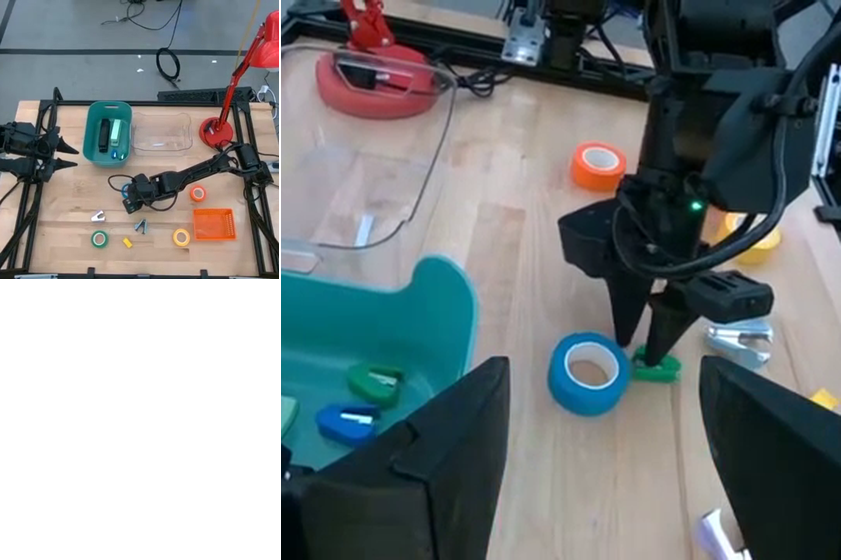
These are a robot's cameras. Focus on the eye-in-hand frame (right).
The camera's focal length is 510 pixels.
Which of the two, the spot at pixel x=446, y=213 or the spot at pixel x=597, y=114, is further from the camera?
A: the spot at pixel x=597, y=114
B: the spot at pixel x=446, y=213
A

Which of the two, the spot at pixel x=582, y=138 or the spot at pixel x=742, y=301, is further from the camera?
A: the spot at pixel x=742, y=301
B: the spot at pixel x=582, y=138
B

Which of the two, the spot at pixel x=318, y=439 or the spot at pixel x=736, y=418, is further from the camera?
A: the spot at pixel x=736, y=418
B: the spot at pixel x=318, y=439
B

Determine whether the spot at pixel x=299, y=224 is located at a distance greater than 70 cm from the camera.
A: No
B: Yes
A

